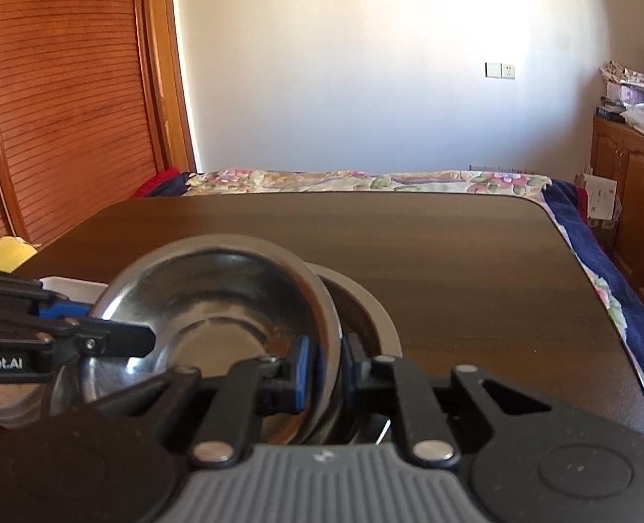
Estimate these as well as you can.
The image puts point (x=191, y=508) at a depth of 1.7 inches.
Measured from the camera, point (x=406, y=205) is 16.5 inches away.
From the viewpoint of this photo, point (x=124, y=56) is 41.2 inches away.
